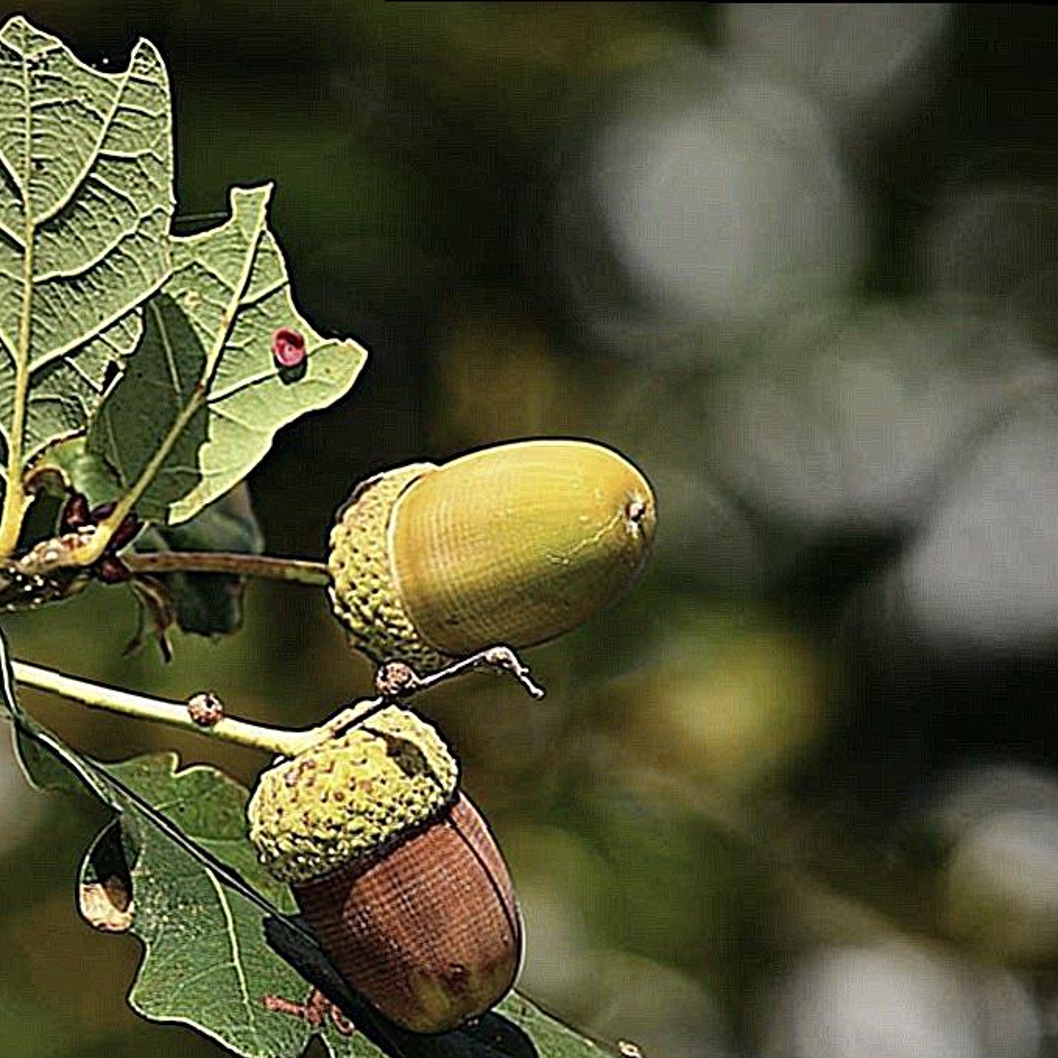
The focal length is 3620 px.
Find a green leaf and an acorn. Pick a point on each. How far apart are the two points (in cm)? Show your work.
Green leaf: pixel (284, 966), depth ≈ 31.2 cm
Acorn: pixel (393, 868), depth ≈ 30.8 cm
Offset in the image plane ≈ 1.3 cm
Depth offset = 31.2 - 30.8 = 0.4 cm
Straight-line distance = √(offset in the image plane² + depth offset²) = √(1.3² + 0.4²) = 1.4 cm
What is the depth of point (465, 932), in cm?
30.6
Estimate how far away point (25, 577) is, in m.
0.317
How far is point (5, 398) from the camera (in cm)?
31.9
